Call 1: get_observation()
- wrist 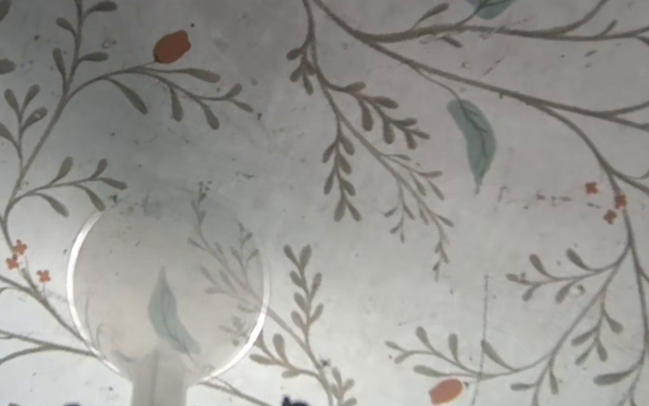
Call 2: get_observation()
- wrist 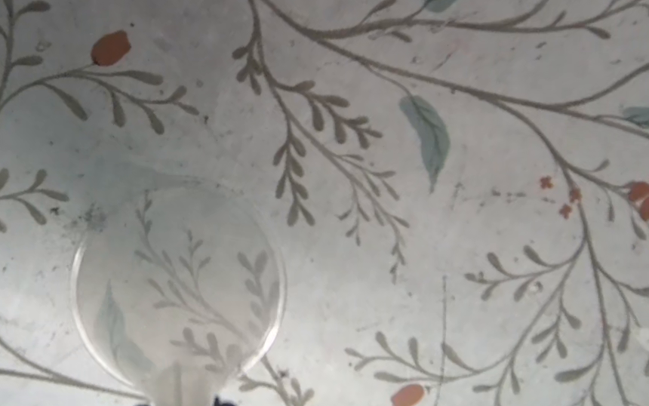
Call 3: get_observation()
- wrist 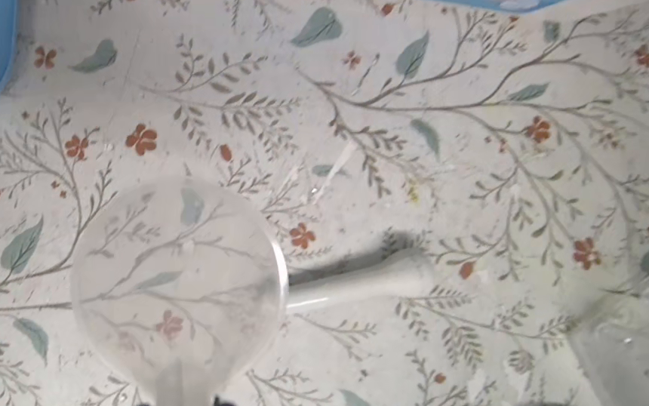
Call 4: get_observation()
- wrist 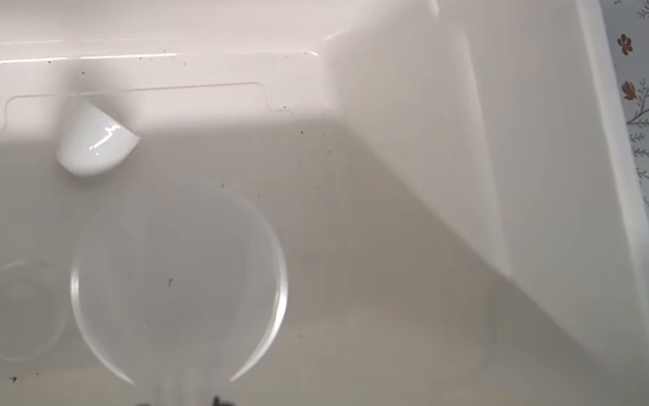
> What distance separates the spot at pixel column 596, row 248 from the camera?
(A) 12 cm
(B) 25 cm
B
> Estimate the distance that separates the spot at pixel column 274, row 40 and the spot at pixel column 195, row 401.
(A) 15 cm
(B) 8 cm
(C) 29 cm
C
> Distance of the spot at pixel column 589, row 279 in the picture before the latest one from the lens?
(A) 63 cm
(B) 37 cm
B
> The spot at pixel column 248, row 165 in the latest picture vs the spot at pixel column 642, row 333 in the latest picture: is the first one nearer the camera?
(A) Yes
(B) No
B
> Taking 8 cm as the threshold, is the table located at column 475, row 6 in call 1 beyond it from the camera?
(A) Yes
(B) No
A
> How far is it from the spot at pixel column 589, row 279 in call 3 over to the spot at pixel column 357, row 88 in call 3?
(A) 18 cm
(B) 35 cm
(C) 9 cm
A
